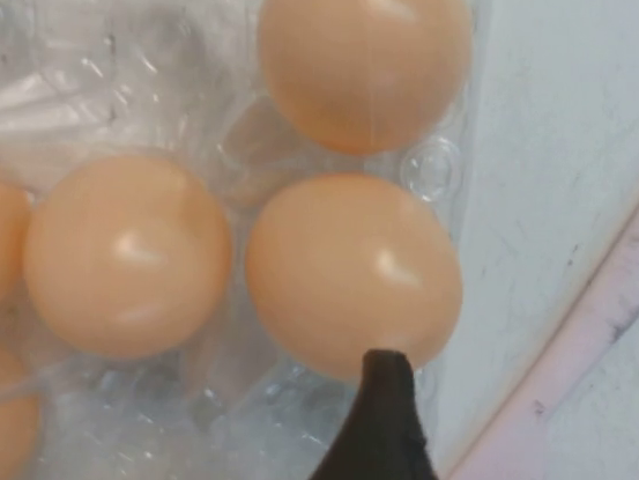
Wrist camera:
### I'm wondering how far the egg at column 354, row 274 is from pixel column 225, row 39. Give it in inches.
About 3.0 inches.

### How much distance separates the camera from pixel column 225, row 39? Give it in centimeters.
About 17.7 centimeters.

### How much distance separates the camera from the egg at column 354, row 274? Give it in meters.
About 0.138 meters.

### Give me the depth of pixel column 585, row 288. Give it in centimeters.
About 18.6 centimeters.

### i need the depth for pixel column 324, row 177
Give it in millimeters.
About 153 millimeters.

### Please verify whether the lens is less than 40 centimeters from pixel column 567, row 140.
Yes.

